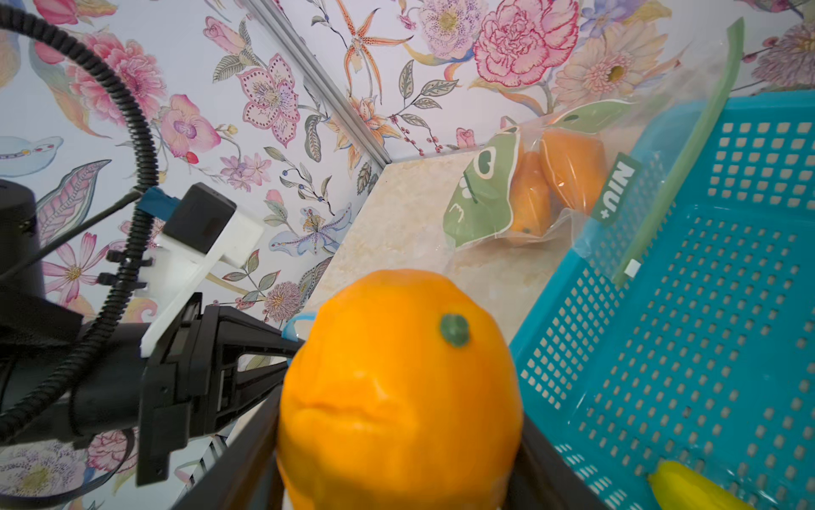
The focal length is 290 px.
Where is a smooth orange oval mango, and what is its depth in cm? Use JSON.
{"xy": [397, 398], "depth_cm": 6.1}
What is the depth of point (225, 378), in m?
0.188
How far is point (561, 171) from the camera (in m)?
0.309
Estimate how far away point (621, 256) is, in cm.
24.9
